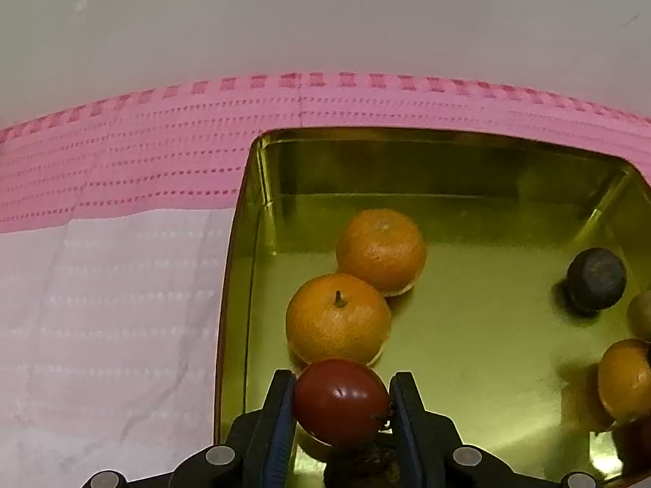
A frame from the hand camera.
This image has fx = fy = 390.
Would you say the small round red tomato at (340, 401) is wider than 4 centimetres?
no

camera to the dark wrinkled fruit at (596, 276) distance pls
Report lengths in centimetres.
roughly 17.3 centimetres

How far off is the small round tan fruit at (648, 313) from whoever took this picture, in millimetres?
roughly 137 millimetres

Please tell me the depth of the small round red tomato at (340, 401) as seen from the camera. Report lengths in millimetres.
roughly 104 millimetres

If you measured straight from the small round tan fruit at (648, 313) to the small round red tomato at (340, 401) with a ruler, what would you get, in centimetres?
roughly 14.7 centimetres

